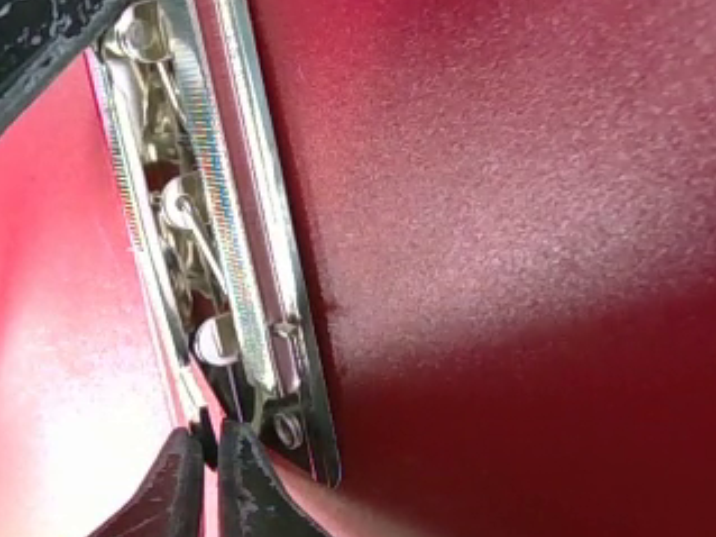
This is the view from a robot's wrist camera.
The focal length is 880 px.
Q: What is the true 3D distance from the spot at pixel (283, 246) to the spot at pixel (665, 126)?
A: The spot at pixel (283, 246) and the spot at pixel (665, 126) sit about 6.2 centimeters from each other.
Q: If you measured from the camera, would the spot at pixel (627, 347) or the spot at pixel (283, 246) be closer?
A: Of the spot at pixel (627, 347) and the spot at pixel (283, 246), the shallower in depth is the spot at pixel (627, 347).
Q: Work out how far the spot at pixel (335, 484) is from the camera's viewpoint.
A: The image puts the spot at pixel (335, 484) at a depth of 13.6 centimeters.
